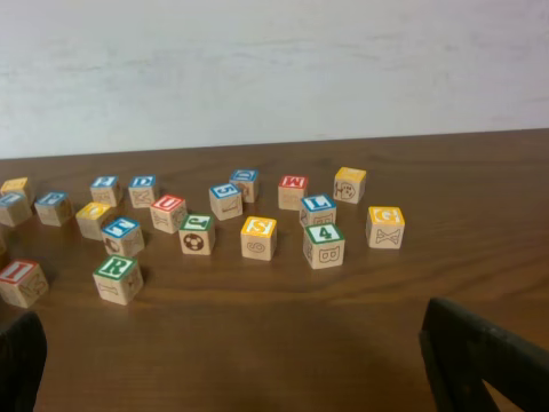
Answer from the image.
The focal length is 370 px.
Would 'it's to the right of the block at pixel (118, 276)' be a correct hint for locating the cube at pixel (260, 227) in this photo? yes
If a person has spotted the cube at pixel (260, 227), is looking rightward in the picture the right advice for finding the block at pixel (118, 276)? no
